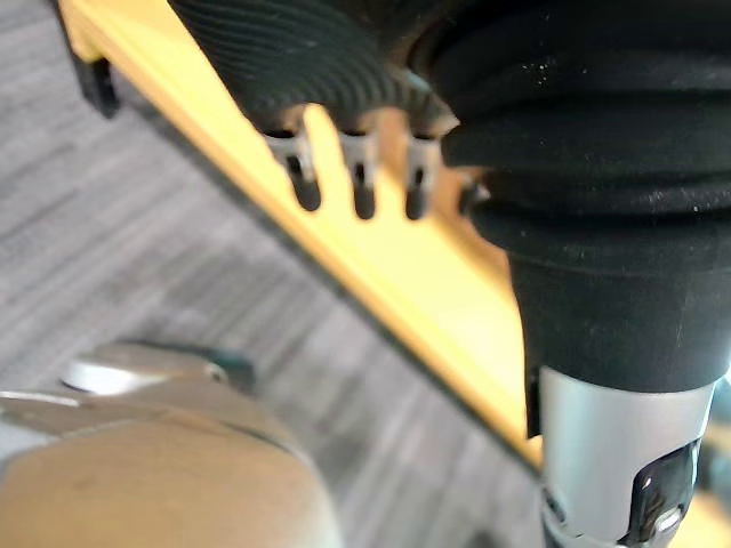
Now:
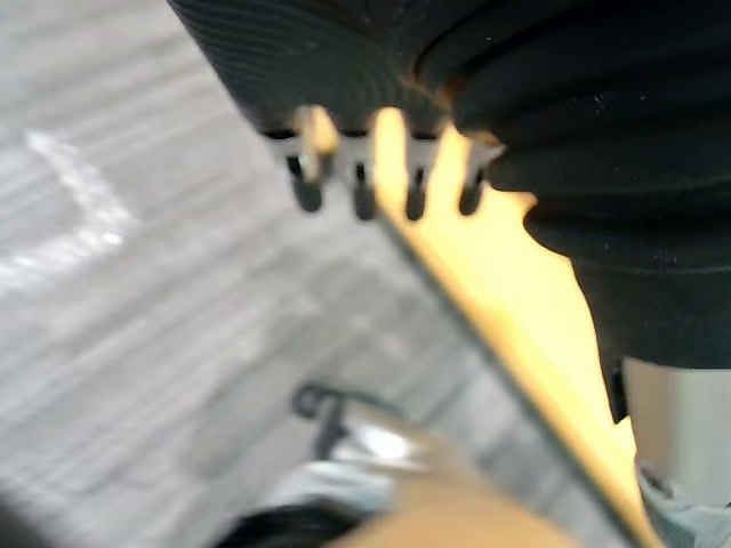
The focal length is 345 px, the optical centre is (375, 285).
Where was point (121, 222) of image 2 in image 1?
out of view
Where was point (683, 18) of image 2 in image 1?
on the gripper
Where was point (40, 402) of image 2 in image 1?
out of view
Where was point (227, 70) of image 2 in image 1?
on the gripper
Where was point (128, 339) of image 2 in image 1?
out of view
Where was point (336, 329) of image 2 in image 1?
[154, 281]
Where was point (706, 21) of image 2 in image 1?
on the gripper
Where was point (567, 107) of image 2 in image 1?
on the gripper
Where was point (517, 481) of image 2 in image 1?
[374, 393]
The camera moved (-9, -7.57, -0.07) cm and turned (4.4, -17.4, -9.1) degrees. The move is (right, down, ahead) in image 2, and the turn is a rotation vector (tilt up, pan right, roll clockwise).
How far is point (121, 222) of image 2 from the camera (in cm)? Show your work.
Same point in image 1: out of view, so can't triangulate
Depth by eye ≈ 56.1 cm
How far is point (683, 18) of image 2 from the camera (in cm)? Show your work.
Same point in image 1: it moves with the camera, so can't triangulate
Depth by eye ≈ 4.2 cm
